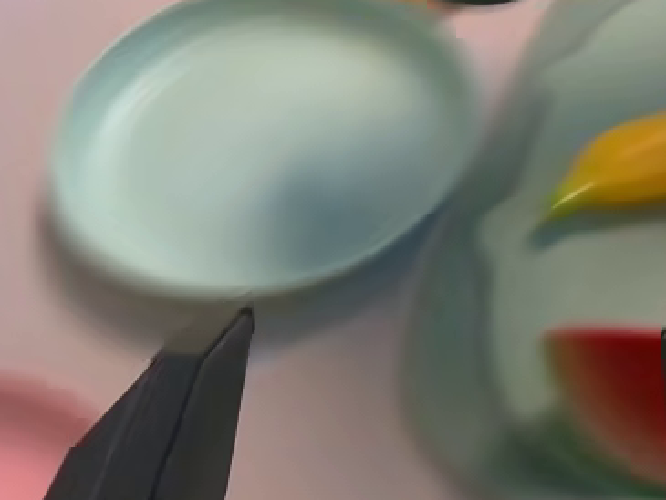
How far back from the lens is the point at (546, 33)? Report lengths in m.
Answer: 0.377 meters or so.
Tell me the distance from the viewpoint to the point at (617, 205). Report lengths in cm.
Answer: Close to 30.2 centimeters.
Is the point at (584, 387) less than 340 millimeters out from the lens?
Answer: yes
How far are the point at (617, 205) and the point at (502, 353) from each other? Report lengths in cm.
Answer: Roughly 8.7 centimeters in a straight line.
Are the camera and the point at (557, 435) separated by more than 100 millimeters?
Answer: yes
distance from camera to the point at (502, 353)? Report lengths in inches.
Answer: The camera is 10.7 inches from the point at (502, 353).
